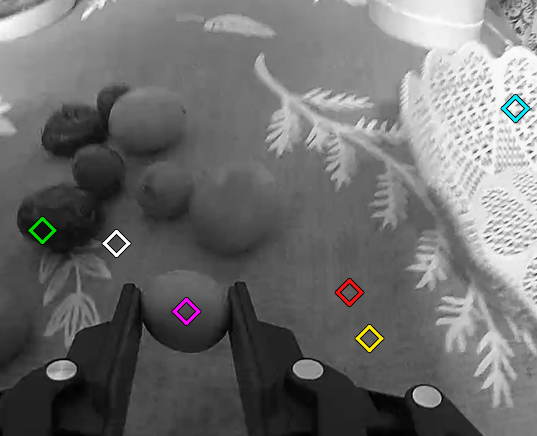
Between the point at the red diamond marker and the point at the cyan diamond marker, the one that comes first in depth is the point at the red diamond marker.
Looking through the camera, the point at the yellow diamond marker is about 151 mm away.
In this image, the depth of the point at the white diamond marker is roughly 180 mm.
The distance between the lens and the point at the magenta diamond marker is 107 mm.
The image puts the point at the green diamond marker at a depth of 156 mm.
